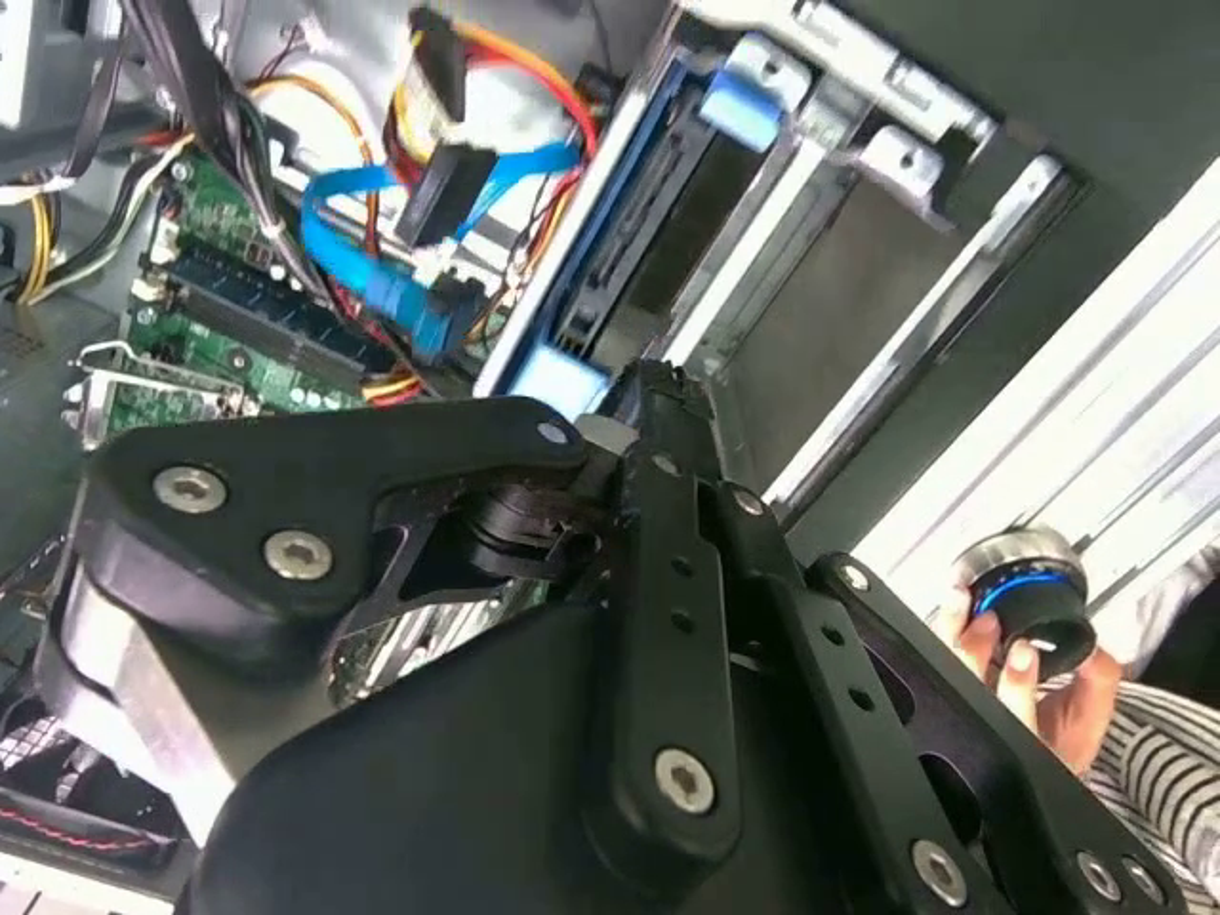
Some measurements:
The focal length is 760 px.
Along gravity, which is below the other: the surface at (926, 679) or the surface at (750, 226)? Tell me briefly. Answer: The surface at (750, 226) is lower.
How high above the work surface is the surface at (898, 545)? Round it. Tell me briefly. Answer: It's 0 centimetres up.
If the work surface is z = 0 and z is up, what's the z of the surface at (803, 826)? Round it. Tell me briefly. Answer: It's 29 centimetres up.
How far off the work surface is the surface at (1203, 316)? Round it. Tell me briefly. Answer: Its height is 0 centimetres.
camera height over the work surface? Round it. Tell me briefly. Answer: The camera is at 33 centimetres.
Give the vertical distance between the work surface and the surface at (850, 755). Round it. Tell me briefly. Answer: It's 28 centimetres up.
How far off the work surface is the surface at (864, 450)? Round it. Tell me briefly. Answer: It's 17 centimetres up.
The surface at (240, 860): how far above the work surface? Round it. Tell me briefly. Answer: Its height is 30 centimetres.
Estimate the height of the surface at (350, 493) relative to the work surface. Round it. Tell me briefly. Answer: Its height is 26 centimetres.
